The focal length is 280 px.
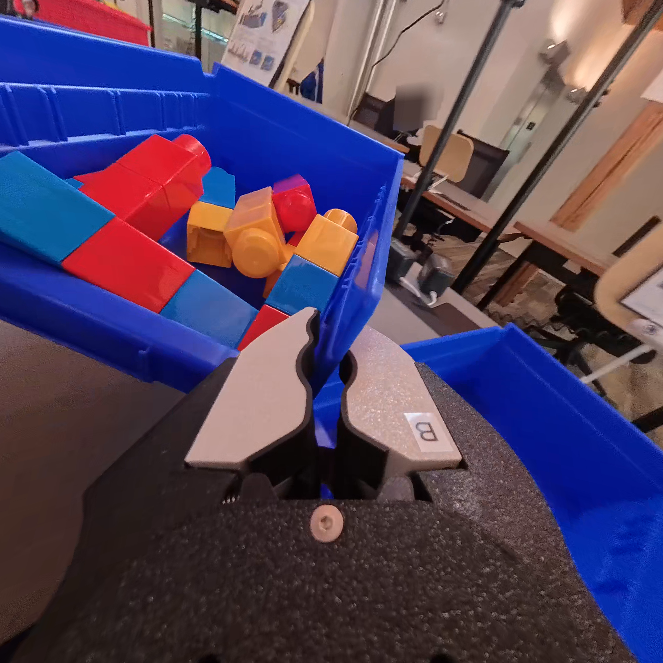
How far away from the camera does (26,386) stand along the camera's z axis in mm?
214

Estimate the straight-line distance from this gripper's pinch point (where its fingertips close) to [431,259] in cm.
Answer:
49.2

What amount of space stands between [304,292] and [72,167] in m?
0.175

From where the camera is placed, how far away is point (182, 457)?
64mm

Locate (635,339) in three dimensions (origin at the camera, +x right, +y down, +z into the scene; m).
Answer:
(1.558, 0.043, 1.427)

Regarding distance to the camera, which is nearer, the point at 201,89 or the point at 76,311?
the point at 76,311

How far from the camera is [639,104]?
11.297ft

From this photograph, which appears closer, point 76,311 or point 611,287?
point 76,311

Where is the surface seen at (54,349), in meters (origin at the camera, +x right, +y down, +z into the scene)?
(-0.239, 0.016, 0.240)

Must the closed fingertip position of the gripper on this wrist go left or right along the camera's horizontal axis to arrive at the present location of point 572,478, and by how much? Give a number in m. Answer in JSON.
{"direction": "right", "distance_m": 0.267}

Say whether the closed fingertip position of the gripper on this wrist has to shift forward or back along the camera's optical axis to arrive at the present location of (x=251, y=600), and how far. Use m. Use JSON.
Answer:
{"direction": "back", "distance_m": 0.103}

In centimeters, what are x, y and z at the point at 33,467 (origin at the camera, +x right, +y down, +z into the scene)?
(-19.6, 8.9, 18.3)

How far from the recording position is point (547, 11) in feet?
10.450

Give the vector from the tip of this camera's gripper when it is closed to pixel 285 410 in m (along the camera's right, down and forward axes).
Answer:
(-0.011, 0.030, -0.068)

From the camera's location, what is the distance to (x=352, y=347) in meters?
0.101

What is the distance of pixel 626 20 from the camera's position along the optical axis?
13.835ft

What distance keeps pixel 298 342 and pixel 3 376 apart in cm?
26.6

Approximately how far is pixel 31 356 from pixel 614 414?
0.539 m

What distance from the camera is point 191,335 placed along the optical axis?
4.38 inches

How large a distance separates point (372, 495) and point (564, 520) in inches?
10.57

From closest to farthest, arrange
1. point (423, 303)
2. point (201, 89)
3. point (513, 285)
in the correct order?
point (201, 89), point (423, 303), point (513, 285)

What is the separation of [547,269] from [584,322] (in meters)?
0.351

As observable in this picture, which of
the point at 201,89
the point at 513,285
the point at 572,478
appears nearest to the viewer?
the point at 201,89

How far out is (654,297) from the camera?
33.6 centimetres

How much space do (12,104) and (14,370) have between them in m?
0.187

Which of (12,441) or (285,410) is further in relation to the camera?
(12,441)

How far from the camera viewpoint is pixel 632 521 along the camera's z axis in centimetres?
24.5
